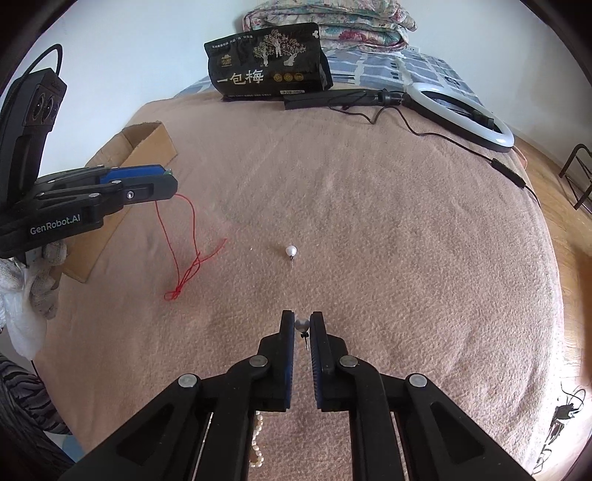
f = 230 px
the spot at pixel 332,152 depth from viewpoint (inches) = 10.0
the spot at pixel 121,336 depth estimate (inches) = 6.6
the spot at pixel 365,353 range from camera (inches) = 5.8
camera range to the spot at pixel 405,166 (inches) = 9.2
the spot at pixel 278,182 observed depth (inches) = 9.3
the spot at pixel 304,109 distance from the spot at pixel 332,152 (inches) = 5.5
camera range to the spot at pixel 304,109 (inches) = 12.6
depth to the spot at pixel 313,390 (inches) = 5.5
